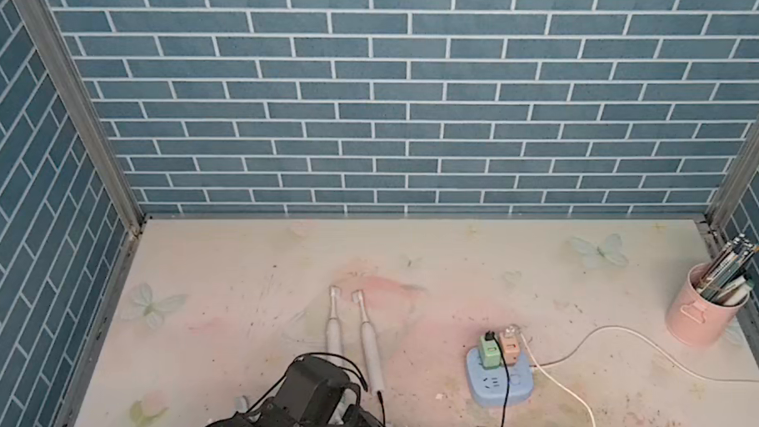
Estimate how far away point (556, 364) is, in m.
1.008
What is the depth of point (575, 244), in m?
1.201
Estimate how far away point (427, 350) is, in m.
1.039
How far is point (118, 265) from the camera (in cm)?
121.8
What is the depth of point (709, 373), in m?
1.021
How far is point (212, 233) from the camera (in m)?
1.225
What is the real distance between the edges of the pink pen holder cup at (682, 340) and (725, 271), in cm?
13.3
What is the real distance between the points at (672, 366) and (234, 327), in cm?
74.5
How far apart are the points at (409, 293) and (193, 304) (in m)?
0.388
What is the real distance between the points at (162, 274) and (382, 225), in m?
0.429
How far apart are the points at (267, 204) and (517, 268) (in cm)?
52.4
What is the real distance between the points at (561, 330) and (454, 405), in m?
0.240
